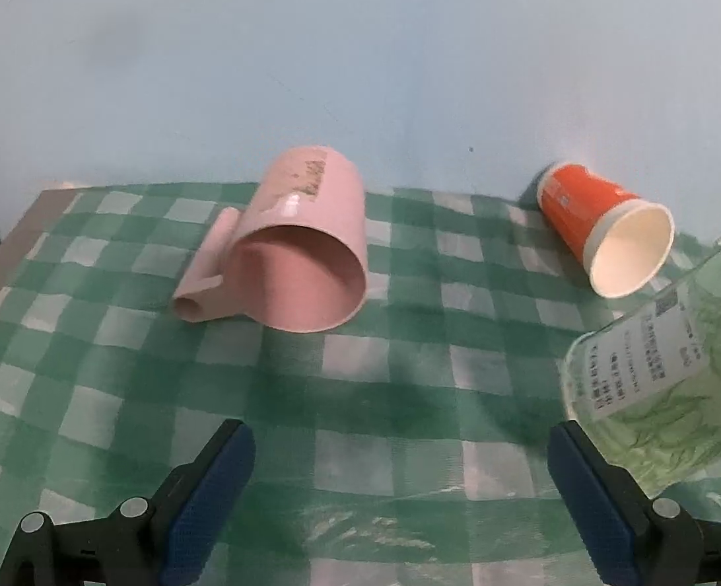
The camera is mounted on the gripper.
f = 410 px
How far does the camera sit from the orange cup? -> ~24.1 cm
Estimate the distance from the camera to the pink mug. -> ~24.8 cm
